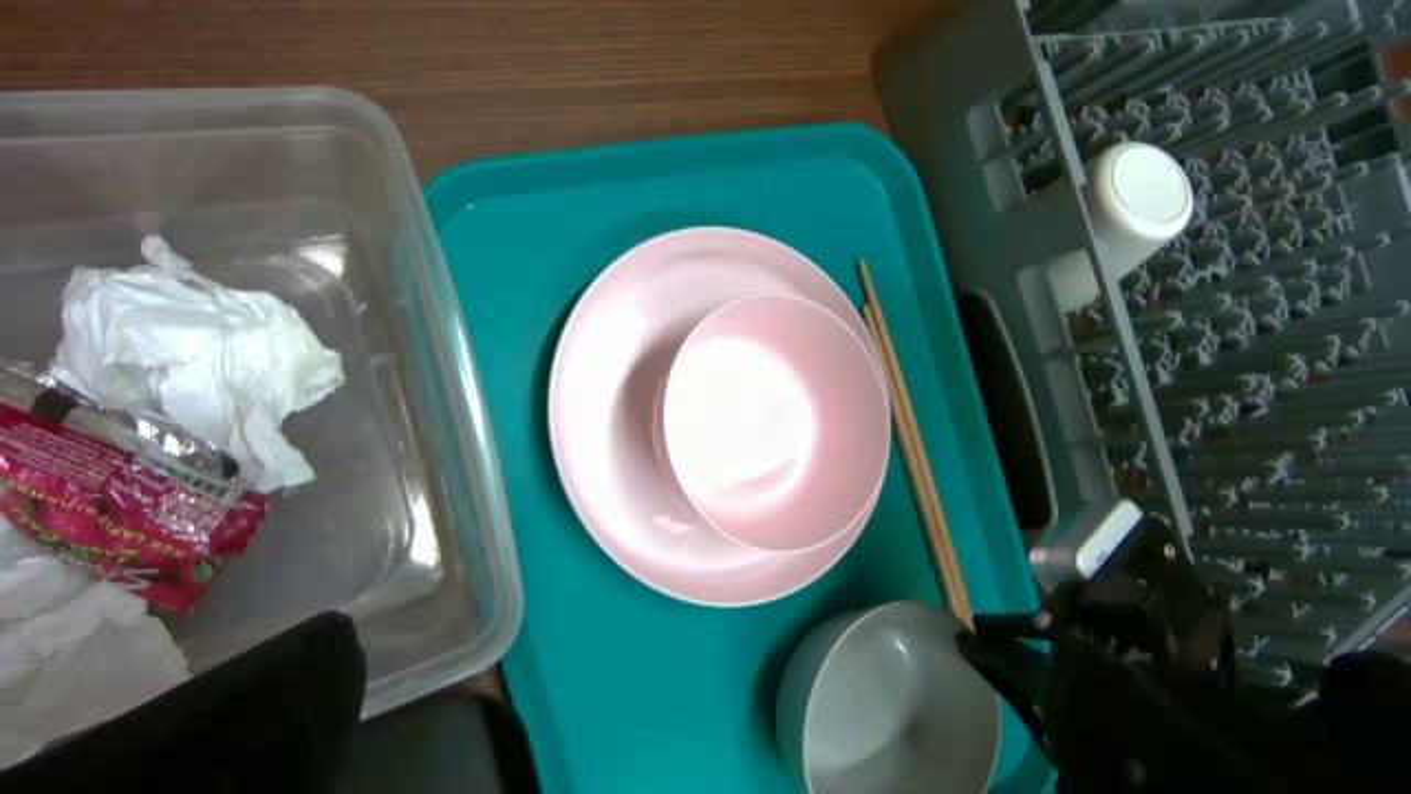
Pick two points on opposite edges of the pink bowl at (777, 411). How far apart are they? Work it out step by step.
Actual size ≈ 12.2 cm
Opposite edges: (776, 294), (776, 550)
Size in the image = 550 - 294 = 256 px
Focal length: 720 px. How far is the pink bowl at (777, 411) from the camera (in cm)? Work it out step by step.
Depth = focal length · actual size / size in the image = 720 · 12.2 / 256 = 34.3 cm
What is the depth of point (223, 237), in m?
0.280
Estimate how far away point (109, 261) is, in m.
0.267
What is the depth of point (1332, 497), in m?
0.493
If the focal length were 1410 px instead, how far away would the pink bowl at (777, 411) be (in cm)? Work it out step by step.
Depth = focal length · actual size / size in the image = 1410 · 12.2 / 256 = 67.2 cm
